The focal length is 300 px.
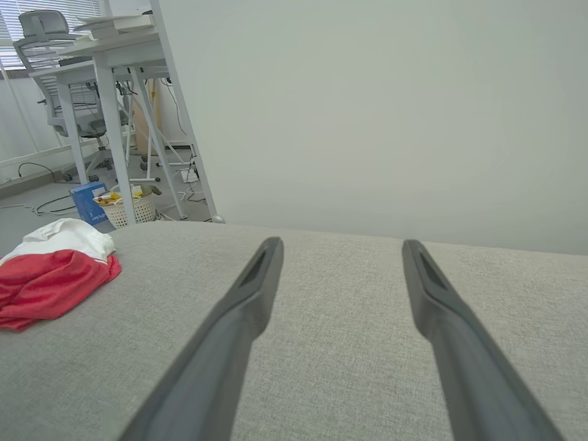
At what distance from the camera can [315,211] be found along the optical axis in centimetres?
74.4

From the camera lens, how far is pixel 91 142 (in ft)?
9.642

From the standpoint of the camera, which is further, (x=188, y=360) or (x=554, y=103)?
(x=554, y=103)

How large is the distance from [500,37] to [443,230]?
35.9 cm

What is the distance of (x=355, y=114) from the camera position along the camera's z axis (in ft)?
1.933

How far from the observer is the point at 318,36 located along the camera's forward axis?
0.557 meters

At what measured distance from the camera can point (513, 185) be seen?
50.4 centimetres

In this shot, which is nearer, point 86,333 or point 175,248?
point 86,333

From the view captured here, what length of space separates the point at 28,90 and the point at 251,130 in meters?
2.940

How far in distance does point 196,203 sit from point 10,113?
2.004m

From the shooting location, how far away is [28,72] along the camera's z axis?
2347 mm

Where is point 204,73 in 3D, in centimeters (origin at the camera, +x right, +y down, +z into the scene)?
(-20.6, -34.2, 72.0)

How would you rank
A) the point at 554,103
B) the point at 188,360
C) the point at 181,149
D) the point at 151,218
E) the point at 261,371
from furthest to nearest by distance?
the point at 181,149
the point at 151,218
the point at 554,103
the point at 261,371
the point at 188,360

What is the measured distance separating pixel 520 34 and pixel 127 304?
663 mm

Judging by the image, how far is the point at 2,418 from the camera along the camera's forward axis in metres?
0.270

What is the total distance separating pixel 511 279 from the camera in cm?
31.1

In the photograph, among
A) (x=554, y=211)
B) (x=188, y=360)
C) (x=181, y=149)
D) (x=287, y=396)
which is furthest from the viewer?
(x=181, y=149)

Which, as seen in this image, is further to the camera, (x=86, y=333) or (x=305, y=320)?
(x=86, y=333)

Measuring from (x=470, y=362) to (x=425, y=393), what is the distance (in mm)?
192

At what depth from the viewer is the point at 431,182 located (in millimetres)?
574

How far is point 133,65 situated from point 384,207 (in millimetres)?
1025

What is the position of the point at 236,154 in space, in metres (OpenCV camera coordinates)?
(-0.145, -0.167, 0.788)

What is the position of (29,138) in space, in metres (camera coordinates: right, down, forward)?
(-2.202, -0.684, 2.697)
